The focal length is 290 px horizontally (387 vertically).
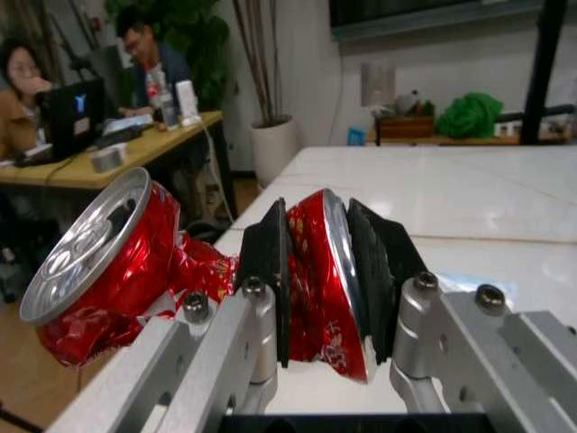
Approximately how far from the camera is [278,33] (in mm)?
2429

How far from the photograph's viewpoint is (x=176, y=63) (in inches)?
73.66

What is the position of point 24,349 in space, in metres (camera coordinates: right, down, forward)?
(-1.463, 0.556, 1.602)

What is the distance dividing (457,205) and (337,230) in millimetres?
475

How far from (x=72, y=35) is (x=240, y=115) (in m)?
1.796

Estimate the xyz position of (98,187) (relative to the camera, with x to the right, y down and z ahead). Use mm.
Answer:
(-694, -81, 1063)

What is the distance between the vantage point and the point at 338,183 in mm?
640

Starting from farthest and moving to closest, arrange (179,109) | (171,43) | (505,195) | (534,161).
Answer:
(171,43), (179,109), (534,161), (505,195)

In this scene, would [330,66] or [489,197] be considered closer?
[489,197]

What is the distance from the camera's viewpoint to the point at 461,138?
1834 millimetres

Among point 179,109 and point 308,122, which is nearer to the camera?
point 179,109

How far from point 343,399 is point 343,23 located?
2.192 m

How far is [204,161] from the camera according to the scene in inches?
86.65

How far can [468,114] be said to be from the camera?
179.4 cm

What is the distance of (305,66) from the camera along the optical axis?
242.7 centimetres

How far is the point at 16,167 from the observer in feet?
4.583

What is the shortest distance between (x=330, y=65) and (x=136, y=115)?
145.9cm
